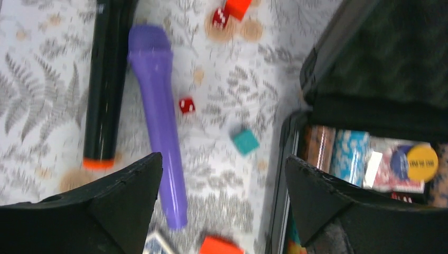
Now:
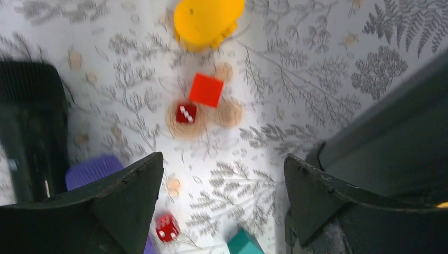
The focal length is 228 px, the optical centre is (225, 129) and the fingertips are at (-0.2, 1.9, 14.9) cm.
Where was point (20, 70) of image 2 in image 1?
out of view
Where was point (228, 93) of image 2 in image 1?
[254, 14]
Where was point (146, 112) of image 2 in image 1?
[191, 14]
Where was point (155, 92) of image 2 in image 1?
[201, 1]
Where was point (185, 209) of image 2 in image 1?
[203, 97]
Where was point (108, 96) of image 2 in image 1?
out of view
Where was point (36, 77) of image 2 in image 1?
out of view
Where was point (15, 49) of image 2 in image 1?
out of view
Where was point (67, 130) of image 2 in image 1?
[134, 14]
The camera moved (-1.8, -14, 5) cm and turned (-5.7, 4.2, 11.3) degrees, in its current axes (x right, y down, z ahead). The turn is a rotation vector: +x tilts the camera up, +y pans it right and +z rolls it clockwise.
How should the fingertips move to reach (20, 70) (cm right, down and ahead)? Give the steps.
Same point in image 1: out of view, so can't triangulate
Depth: about 14.9 cm
Right of the camera = (x - centre x) * depth / focal length = (20 - 225) * 14.9 / 228 = -13.4 cm
Down from the camera = (y - centre y) * depth / focal length = (70 - 129) * 14.9 / 228 = -3.9 cm
From the fingertips = (right, down, depth) - fingertips = (-13.4, -3.9, 14.9) - (-0.2, 1.9, 14.9) = (-13.2, -5.8, 0.0) cm
Between the fingers? no
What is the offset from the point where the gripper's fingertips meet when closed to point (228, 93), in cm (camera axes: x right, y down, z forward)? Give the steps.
Same point in image 1: (254, 14)
Lens distortion: small
Without the rotation = (254, 14) rotated by (5.7, -4.2, -11.3) degrees = (212, -18)
Shift in y = -18 - 93 = -111 px
Pixels from centre = -18 - 129 = -147 px
Depth = (focal length * move down - pixels from centre * move ahead) / shift = (228 * (-14) - (-147) * 5) / (-111) = (-3192 - (-735)) / (-111) = -2457 / (-111) = 22.1 cm
Right of the camera = (x - centre x) * depth / focal length = (228 - 225) * 22.1 / 228 = 0.3 cm
Down from the camera = (y - centre y) * depth / focal length = (93 - 129) * 22.1 / 228 = -3.5 cm
From the fingertips = (right, down, depth) - fingertips = (0.3, -3.5, 22.1) - (-0.2, 1.9, 14.9) = (0.5, -5.4, 7.2) cm
Between the fingers? no
